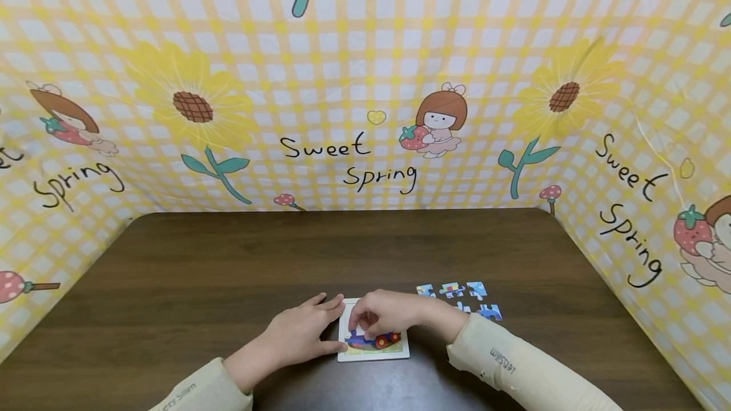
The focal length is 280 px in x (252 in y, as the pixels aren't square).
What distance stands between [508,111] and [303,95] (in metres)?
0.36

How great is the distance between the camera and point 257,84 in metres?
0.41

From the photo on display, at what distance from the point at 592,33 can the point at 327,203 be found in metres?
0.58

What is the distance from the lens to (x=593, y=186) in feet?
1.81

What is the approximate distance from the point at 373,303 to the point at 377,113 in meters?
0.34

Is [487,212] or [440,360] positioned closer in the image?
[440,360]

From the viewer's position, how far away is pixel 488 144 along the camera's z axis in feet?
1.81

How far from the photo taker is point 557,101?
50.1 centimetres

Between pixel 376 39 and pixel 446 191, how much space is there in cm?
37.3

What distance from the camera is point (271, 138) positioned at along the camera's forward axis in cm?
48.9

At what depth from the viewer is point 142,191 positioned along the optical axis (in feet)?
2.02

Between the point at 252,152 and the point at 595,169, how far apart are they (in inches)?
26.08

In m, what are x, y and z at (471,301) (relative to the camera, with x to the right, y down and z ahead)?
(0.170, 0.191, 0.501)

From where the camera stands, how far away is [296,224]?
2.150 ft

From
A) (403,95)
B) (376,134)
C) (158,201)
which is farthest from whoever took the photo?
(158,201)

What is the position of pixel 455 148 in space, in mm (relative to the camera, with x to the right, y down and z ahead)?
(154, -126, 551)

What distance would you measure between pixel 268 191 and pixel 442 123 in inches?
15.56

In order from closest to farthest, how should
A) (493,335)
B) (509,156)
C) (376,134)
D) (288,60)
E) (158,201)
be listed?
(493,335) → (288,60) → (376,134) → (509,156) → (158,201)

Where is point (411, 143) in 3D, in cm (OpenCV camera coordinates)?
(6.6, -13.3, 53.8)

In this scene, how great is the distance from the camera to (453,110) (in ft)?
1.61

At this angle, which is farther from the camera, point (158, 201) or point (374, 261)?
point (158, 201)

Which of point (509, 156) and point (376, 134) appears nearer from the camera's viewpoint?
point (376, 134)

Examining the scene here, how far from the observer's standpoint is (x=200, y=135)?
485mm
